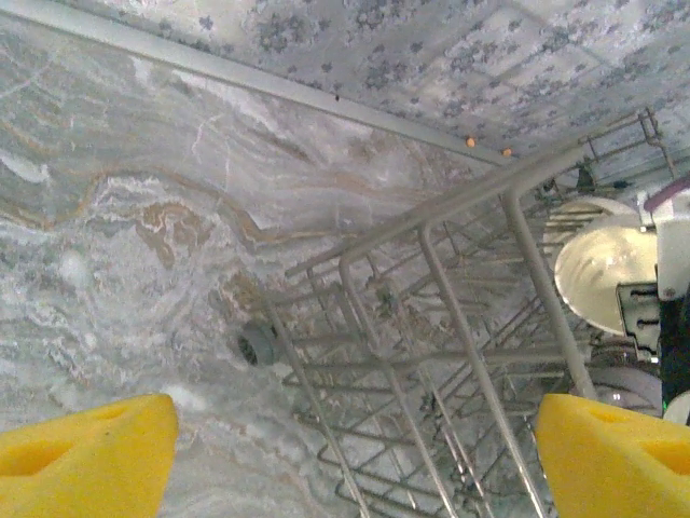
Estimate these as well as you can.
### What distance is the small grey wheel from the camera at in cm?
About 29.0 cm from the camera.

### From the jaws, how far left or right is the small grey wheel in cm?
6.7 cm left, approximately.

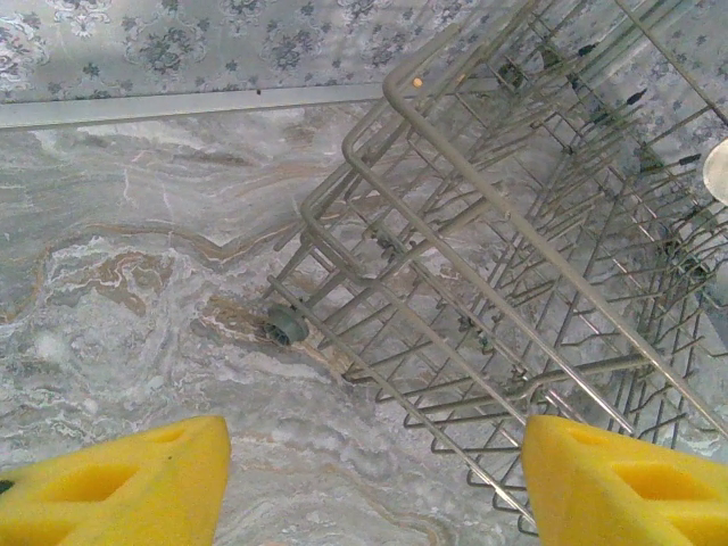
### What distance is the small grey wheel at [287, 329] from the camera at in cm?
About 32.7 cm from the camera.

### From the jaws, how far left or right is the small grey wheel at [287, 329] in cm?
6.4 cm left, approximately.

